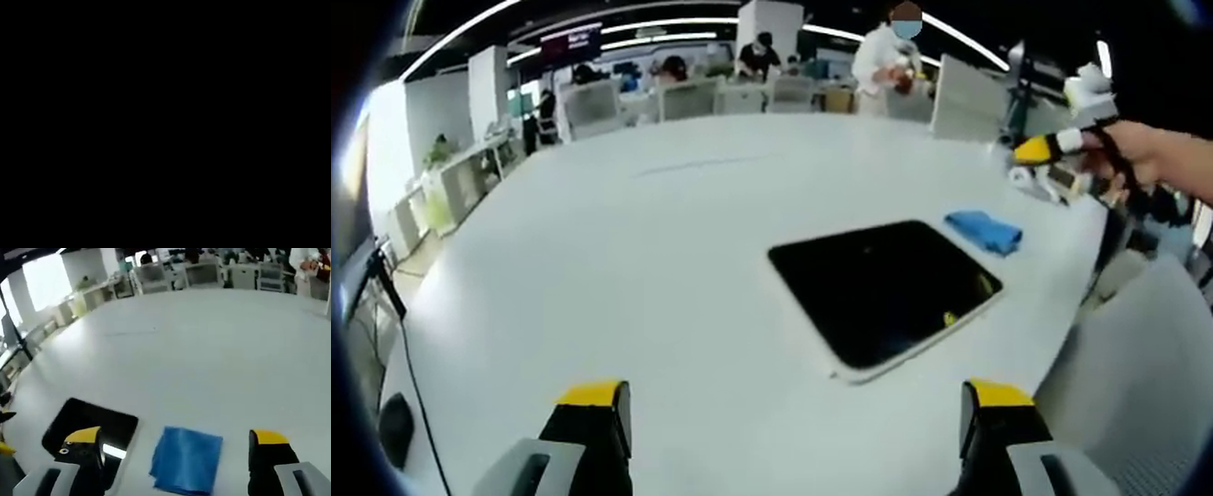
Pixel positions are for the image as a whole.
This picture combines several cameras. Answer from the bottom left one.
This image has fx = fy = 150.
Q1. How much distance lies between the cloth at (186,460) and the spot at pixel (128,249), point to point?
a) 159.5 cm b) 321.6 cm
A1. b) 321.6 cm

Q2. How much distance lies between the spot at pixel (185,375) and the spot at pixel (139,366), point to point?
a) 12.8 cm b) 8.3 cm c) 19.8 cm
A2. a) 12.8 cm

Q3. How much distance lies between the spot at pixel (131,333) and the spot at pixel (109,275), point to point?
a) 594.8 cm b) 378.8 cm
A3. a) 594.8 cm

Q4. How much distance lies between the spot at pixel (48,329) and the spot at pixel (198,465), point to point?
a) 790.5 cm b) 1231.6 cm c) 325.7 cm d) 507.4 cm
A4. d) 507.4 cm

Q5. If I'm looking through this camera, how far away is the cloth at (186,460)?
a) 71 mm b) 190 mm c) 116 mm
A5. b) 190 mm

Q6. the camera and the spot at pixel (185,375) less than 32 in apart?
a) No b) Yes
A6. b) Yes

